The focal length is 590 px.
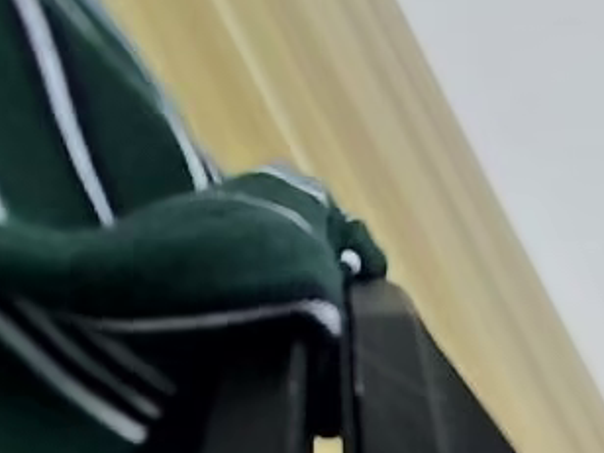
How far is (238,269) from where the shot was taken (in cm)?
7.0

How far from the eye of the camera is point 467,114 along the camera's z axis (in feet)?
1.792

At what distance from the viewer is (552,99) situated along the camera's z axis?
518 millimetres

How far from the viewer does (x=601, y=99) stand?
1.655ft

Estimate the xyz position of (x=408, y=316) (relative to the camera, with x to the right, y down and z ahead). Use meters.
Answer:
(0.013, 0.011, 0.072)

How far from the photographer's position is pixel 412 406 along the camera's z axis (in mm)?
63

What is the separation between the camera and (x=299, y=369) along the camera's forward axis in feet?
0.215

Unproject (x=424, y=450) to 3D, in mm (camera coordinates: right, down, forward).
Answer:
(12, 22, 59)

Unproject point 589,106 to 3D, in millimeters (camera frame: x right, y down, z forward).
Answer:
(236, -99, 509)

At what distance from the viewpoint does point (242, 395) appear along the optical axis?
0.063 meters

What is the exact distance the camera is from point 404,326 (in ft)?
0.232

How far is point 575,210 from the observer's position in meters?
0.532
